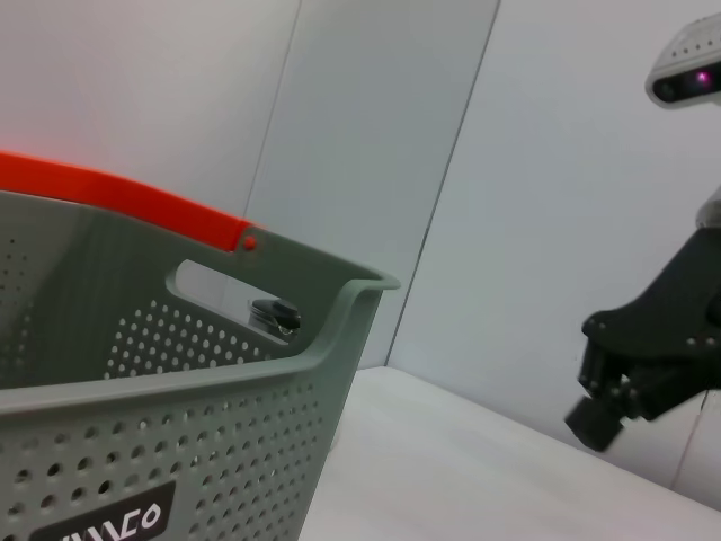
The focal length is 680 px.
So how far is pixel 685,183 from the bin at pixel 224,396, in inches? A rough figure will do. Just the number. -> 28
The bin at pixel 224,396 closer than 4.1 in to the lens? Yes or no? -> No.
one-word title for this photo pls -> Basket
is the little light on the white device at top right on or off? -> on, glowing pinkish-purple
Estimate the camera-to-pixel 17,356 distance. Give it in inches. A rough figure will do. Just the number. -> 18
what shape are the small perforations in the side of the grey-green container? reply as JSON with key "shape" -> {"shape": "round"}
